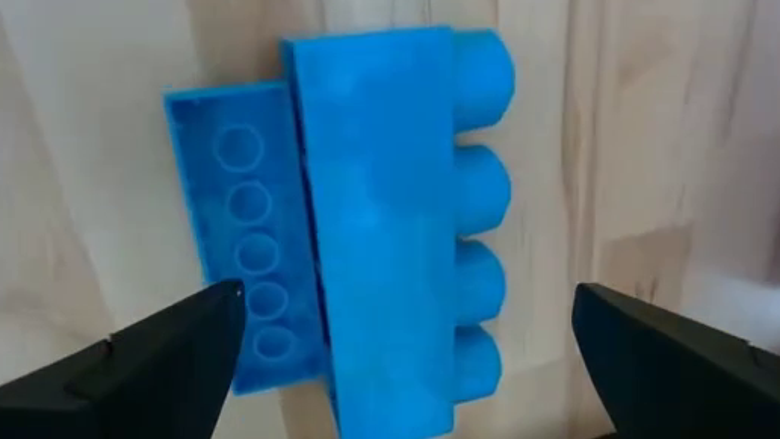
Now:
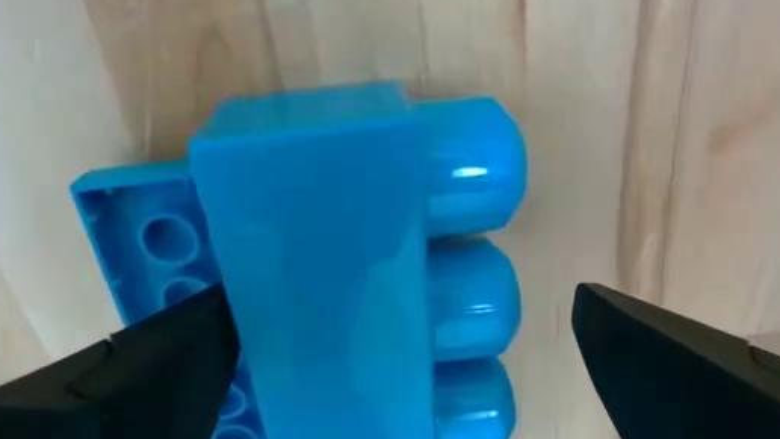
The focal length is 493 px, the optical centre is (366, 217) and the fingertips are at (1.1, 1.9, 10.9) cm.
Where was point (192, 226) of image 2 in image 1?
[261, 135]
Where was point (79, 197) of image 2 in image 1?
[171, 105]
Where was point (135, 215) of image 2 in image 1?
[211, 126]
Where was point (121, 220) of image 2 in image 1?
[199, 130]
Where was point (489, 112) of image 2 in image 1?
[485, 38]
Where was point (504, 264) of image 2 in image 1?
[495, 162]
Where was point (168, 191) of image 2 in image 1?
[245, 103]
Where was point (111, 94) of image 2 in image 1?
[188, 31]
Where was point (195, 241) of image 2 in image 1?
[261, 149]
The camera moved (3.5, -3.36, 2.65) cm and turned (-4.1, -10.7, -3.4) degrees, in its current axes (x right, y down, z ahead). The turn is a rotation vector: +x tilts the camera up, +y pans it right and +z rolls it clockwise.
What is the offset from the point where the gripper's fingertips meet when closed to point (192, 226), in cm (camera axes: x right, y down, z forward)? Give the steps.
In image 1: (261, 135)
Lens distortion: small
Without the rotation = (261, 135) rotated by (4.1, 10.7, 3.4) degrees = (360, 97)
Parallax in x = 360 - 192 = 168 px
Pixels from centre = 360 - 366 = -6 px
Depth = (focal length · move right - pixels from centre · move ahead) / parallax = (493 · 3.5 - (-6) · 2.65) / 168 = (1725.5 - (-15.9)) / 168 = 1741.4 / 168 = 10.4 cm
Right of the camera = (x - centre x) · depth / focal length = (192 - 366) · 10.4 / 493 = -3.7 cm
Down from the camera = (y - centre y) · depth / focal length = (226 - 217) · 10.4 / 493 = 0.2 cm
From the fingertips = (right, down, depth) - fingertips = (-3.7, 0.2, 10.4) - (1.1, 1.9, 10.9) = (-4.8, -1.7, -0.5) cm
Is that point where the fingertips would close? maybe
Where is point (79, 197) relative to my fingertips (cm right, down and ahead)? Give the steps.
In image 1: (171, 105)
Lens distortion: small
Without the rotation = (171, 105) rotated by (4.1, 10.7, 3.4) degrees = (276, 66)
Parallax in x = 276 - 79 = 197 px
Pixels from centre = 276 - 366 = -90 px
Depth = (focal length · move right - pixels from centre · move ahead) / parallax = (493 · 3.5 - (-90) · 2.65) / 197 = (1725.5 - (-238.5)) / 197 = 1964 / 197 = 10.0 cm
Right of the camera = (x - centre x) · depth / focal length = (79 - 366) · 10.0 / 493 = -5.8 cm
Down from the camera = (y - centre y) · depth / focal length = (197 - 217) · 10.0 / 493 = -0.4 cm
From the fingertips = (right, down, depth) - fingertips = (-5.8, -0.4, 10.0) - (1.1, 1.9, 10.9) = (-6.9, -2.3, -0.9) cm
Is that point where the fingertips would close? no
